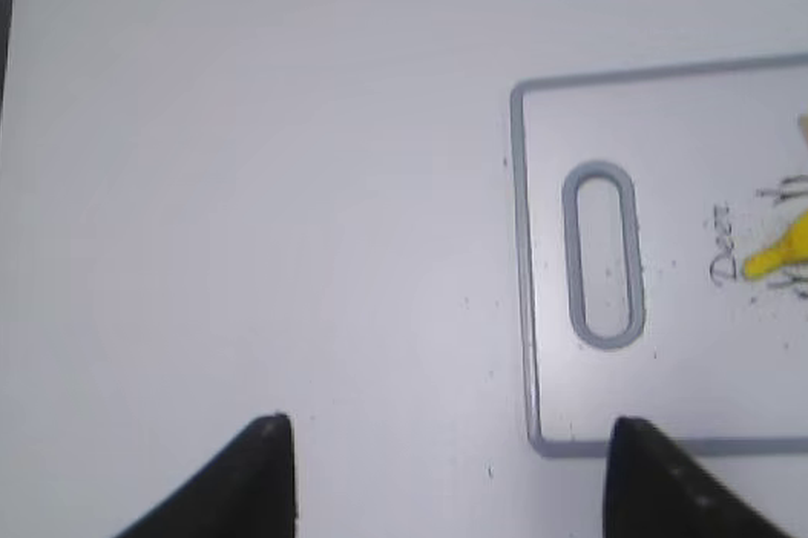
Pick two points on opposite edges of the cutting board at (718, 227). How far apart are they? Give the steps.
Actual span ~ 21.8 cm
Opposite edges: (716, 63), (723, 451)
Apparent span = sqrt((723 - 716)**2 + (451 - 63)**2) = 388 px
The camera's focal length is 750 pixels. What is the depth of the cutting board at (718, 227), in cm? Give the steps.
Distance from the camera = focal length * actual span / apparent span = 750 * 21.8 / 388 = 42.1 cm
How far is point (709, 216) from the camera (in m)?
0.42
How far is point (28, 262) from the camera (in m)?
0.49
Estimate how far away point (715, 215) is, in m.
0.42
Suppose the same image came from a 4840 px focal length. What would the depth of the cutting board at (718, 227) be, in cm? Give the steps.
Distance from the camera = focal length * actual span / apparent span = 4840 * 21.8 / 388 = 271.9 cm
